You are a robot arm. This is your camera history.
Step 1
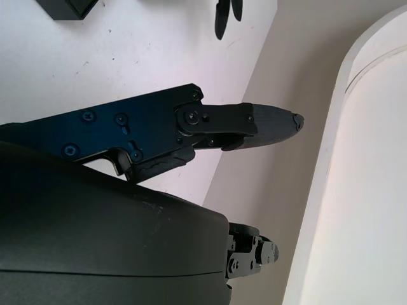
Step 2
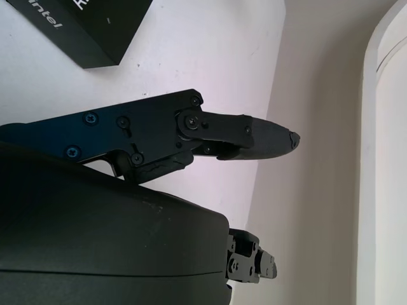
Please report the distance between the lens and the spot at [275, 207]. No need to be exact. About 662 millimetres
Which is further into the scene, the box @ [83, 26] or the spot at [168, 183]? The spot at [168, 183]
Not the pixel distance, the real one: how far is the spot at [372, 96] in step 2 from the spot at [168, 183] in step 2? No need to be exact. About 585 millimetres
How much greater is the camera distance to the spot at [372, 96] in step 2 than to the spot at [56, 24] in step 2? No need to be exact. About 462 millimetres
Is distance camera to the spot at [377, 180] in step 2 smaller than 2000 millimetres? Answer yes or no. Yes
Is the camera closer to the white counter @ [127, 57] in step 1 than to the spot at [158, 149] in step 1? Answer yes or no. No
